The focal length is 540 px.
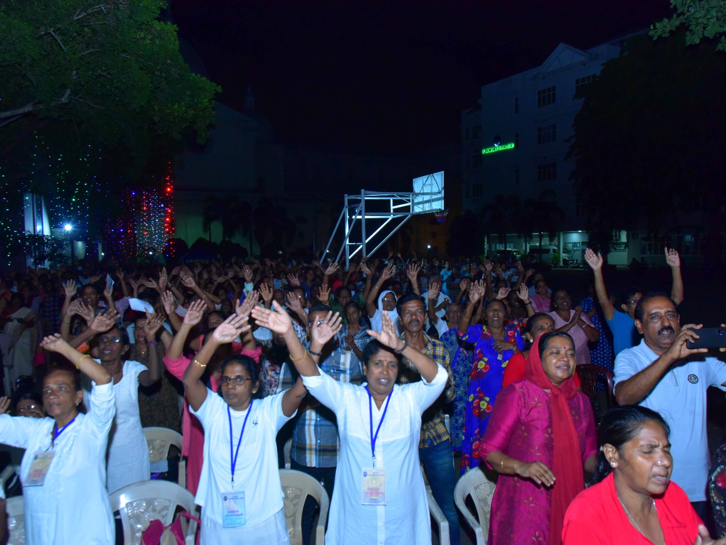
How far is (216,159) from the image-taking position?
42397mm

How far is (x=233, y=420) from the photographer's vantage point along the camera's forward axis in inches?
113

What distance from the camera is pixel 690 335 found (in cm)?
264

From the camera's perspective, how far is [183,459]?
3.91m

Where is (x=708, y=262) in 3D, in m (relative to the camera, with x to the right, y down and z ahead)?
(17.88, -0.53, 28.30)

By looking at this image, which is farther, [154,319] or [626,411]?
[154,319]

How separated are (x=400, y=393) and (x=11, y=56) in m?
7.82

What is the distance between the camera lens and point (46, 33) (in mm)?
8250

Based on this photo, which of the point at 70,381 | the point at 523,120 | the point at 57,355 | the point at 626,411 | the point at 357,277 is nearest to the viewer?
the point at 626,411

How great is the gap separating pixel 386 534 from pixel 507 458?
72cm

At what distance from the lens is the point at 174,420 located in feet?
14.7

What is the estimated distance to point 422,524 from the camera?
2843 mm

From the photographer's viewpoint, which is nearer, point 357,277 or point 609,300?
point 609,300

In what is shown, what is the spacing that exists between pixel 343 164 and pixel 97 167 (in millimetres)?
41347

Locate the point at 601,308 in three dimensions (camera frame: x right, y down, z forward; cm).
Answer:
(258, 39, 590)

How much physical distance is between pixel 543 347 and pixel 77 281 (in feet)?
36.2

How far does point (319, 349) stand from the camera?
291cm

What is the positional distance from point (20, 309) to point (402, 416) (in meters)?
6.20

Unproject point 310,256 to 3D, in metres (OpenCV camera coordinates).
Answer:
(-3.60, -1.12, 37.08)

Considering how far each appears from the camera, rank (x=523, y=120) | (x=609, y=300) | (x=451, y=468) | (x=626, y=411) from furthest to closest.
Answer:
(x=523, y=120) → (x=609, y=300) → (x=451, y=468) → (x=626, y=411)

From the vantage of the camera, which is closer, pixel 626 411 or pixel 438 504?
pixel 626 411

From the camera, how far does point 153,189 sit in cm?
2415

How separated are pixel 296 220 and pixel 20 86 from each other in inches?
1378
